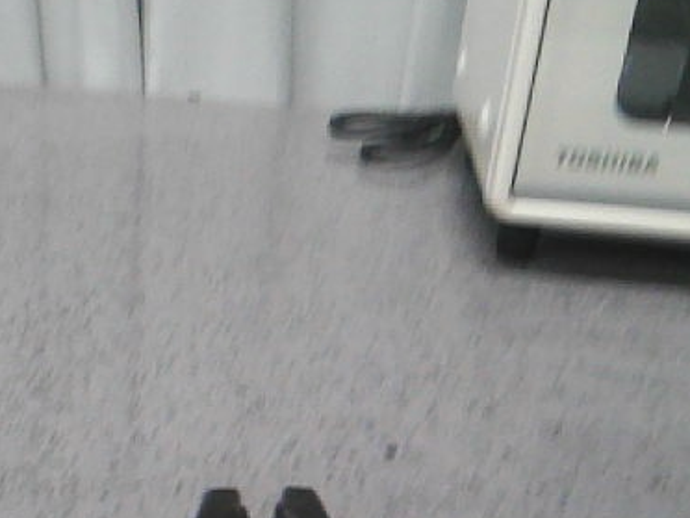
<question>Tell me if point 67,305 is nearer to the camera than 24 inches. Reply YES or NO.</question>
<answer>YES</answer>
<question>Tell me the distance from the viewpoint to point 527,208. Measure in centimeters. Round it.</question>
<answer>39 centimeters or so.</answer>
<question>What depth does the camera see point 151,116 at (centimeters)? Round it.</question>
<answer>About 61 centimeters.</answer>
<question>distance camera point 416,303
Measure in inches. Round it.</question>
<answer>Approximately 15 inches.</answer>
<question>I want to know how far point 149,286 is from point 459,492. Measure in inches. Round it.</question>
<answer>7 inches or so.</answer>
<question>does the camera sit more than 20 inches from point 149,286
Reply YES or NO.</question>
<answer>NO</answer>
